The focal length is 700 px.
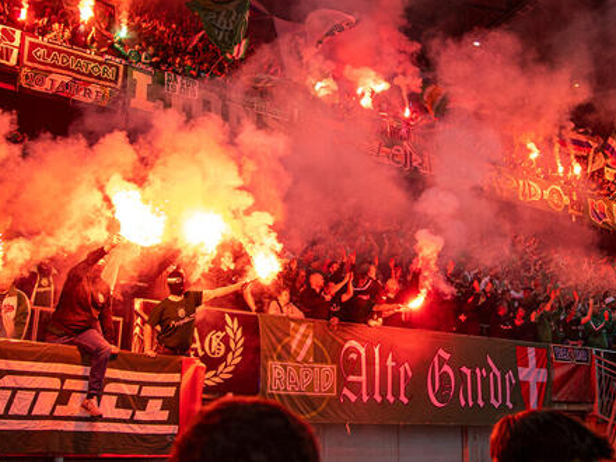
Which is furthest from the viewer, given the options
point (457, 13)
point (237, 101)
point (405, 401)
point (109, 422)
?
point (457, 13)

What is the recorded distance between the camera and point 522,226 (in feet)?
55.9

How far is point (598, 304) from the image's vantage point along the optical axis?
12584 millimetres

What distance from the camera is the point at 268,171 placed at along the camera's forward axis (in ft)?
40.0

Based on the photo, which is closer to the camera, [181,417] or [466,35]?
[181,417]

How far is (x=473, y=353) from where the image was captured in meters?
9.85

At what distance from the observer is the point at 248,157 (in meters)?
12.0

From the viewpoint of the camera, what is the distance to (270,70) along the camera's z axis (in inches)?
555

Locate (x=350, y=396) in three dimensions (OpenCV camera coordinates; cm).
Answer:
(54, 205, 871)

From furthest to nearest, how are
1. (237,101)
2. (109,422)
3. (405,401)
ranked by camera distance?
1. (237,101)
2. (405,401)
3. (109,422)

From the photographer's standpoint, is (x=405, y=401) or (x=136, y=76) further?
(x=136, y=76)

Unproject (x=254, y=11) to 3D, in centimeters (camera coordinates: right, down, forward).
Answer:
(-115, -477, 1551)

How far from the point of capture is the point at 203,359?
25.7ft

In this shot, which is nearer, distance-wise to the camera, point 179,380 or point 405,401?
point 179,380

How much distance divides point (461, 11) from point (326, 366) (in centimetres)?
1151

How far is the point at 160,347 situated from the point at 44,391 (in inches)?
54.0

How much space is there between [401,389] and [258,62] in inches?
310

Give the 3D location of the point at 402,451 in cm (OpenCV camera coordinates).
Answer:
(128, 297, 945)

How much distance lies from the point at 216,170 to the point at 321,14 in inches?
198

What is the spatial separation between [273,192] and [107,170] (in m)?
2.70

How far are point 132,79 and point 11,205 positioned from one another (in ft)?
9.47

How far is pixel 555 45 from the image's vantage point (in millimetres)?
17612

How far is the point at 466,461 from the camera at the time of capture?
9.94 m
